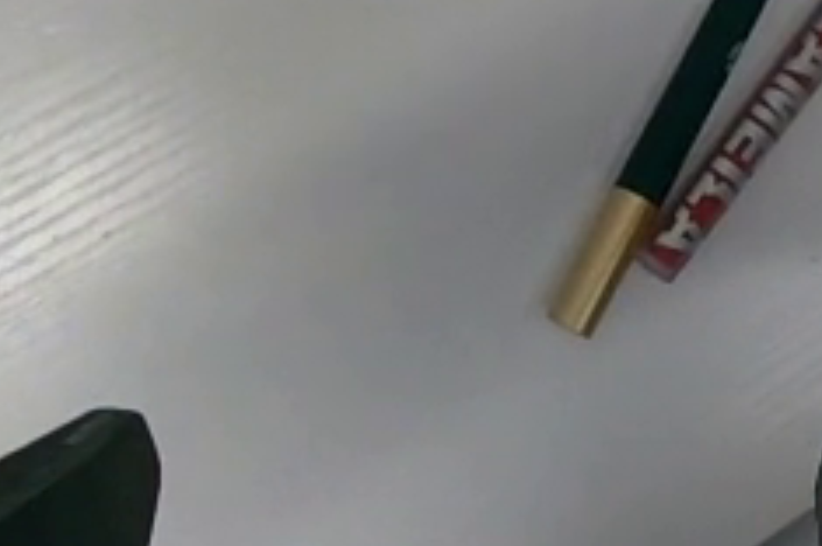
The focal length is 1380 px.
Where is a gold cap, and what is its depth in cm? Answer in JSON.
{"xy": [627, 215], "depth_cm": 35.7}
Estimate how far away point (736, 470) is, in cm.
37.9
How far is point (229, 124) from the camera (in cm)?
34.3
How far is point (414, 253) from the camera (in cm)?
35.5
